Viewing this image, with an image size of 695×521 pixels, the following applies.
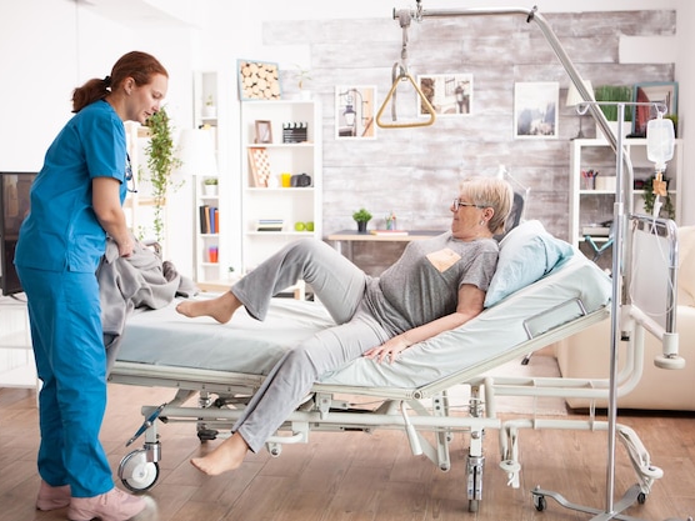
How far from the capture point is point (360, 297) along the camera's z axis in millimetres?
3261

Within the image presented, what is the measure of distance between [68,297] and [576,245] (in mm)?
4525

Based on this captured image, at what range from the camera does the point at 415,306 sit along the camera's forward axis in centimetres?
317

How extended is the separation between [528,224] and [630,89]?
3.68 m

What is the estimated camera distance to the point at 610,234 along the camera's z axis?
642 centimetres

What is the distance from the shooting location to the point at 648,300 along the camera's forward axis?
285 cm

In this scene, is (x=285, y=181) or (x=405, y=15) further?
(x=285, y=181)

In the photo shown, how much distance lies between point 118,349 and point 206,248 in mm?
4131

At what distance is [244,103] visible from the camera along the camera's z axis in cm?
703

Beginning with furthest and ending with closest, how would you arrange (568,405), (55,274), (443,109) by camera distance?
1. (443,109)
2. (568,405)
3. (55,274)

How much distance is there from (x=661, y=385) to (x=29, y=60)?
361cm

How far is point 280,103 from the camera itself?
6954 mm

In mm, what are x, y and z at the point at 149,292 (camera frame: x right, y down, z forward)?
(-709, 116, 3289)

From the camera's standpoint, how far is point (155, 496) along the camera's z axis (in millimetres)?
3086

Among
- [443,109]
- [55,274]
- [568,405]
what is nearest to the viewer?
[55,274]

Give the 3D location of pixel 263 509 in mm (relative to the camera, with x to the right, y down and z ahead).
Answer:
(-274, 807, 2988)

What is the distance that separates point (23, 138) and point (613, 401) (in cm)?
349

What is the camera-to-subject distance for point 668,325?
8.53ft

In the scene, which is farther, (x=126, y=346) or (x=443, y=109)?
(x=443, y=109)

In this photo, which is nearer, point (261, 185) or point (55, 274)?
point (55, 274)

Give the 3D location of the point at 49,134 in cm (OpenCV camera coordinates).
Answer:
(-168, -71, 517)

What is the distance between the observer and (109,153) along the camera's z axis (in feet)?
9.02

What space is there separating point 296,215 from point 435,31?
1741mm
